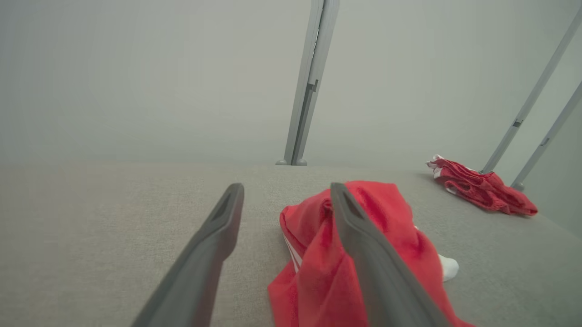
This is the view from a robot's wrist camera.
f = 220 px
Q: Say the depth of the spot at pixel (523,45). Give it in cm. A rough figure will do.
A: 76 centimetres
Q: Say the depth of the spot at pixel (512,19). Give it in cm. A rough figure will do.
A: 70 centimetres
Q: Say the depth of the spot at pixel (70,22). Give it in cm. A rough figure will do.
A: 43 centimetres
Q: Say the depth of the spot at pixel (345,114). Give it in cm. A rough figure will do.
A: 72 centimetres
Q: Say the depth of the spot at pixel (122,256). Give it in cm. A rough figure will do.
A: 20 centimetres
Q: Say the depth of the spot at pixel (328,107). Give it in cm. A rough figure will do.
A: 69 centimetres
